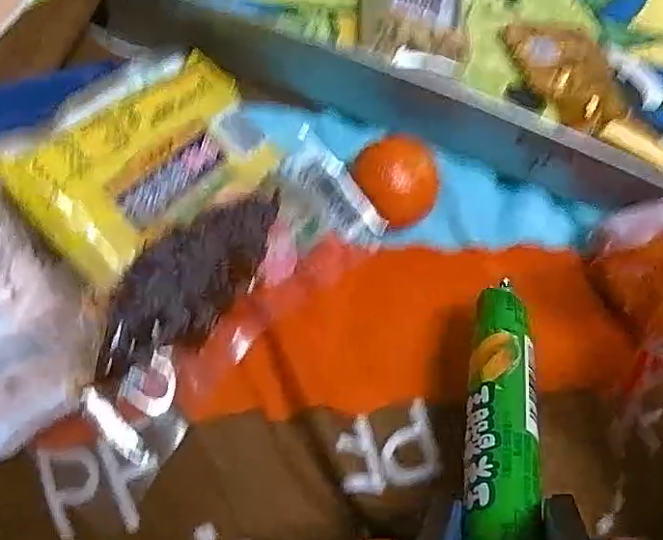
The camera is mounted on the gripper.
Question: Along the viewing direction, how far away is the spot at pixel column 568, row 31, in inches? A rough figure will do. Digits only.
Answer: 13

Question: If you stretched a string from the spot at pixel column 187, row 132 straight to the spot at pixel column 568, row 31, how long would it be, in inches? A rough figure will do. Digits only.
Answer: 9

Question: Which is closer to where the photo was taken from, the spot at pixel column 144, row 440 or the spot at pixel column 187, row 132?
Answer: spot at pixel column 144, row 440

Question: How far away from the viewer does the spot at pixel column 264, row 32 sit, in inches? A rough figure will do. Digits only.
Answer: 10

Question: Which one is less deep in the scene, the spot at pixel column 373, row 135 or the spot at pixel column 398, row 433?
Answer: spot at pixel column 398, row 433

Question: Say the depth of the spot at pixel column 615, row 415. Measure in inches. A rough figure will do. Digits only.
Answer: 8

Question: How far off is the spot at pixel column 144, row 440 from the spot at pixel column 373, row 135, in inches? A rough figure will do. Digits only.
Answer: 6

